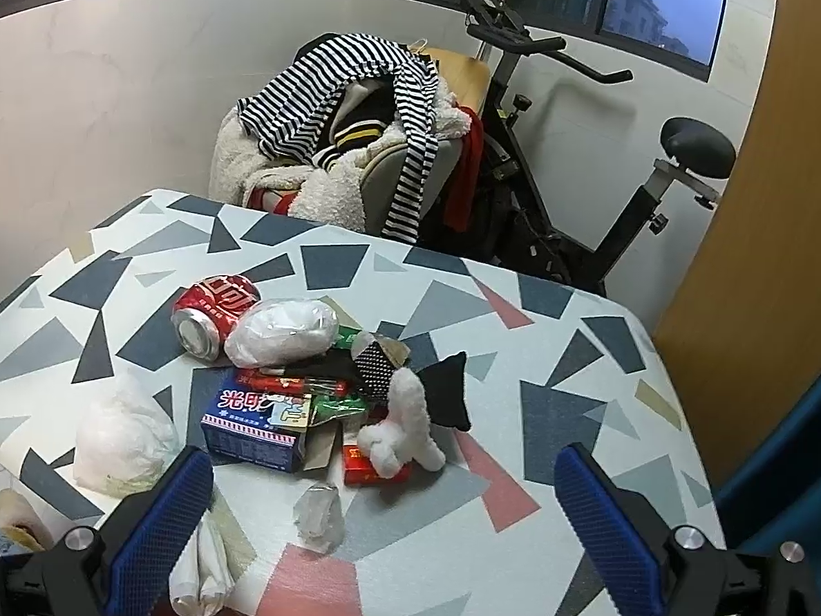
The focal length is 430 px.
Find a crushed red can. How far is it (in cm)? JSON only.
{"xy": [205, 314], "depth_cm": 41.5}
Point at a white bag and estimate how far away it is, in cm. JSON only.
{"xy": [128, 442], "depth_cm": 29.8}
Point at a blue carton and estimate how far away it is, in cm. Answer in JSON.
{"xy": [255, 426], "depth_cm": 33.7}
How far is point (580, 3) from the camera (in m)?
1.136
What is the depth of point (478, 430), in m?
0.418
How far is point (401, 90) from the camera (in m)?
0.837
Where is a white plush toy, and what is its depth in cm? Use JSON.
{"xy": [401, 439], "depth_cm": 32.4}
